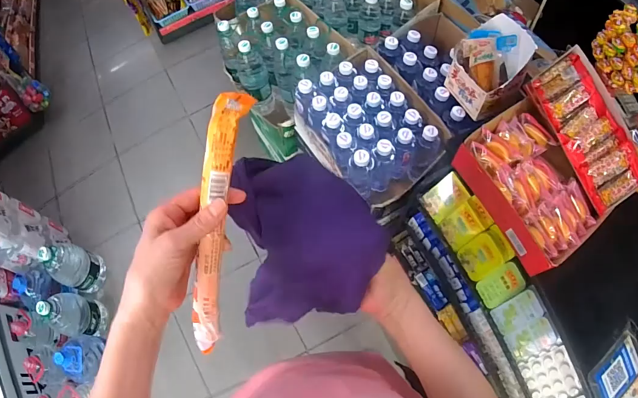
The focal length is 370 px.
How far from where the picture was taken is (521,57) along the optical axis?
26.97 inches

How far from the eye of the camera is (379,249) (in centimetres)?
31.1

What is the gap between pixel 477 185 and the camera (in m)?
0.563

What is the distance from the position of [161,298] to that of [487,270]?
0.571 meters

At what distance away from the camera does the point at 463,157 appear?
21.84 inches

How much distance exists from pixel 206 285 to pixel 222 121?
0.159m

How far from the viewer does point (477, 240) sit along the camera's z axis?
0.638 meters

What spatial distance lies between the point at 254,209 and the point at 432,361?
0.245 metres

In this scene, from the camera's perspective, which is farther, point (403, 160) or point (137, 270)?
point (403, 160)

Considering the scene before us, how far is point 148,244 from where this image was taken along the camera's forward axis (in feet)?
0.898

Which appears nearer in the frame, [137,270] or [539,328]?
[137,270]

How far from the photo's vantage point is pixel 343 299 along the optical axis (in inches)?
14.57

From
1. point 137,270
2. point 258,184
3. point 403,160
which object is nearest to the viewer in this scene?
point 137,270

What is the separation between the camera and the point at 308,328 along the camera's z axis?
1.282 m

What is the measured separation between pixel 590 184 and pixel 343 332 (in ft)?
3.320

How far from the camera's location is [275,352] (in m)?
1.236

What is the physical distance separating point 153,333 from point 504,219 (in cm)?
51.6

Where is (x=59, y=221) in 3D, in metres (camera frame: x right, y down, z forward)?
(-1.197, 0.074, 1.423)

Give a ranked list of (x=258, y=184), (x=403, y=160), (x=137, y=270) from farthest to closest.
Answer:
(x=403, y=160)
(x=258, y=184)
(x=137, y=270)

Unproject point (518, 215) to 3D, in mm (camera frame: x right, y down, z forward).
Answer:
(305, 17, 508)

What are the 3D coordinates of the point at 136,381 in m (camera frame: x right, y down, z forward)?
(-0.161, 0.160, 0.273)

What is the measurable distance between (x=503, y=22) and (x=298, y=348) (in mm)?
1176
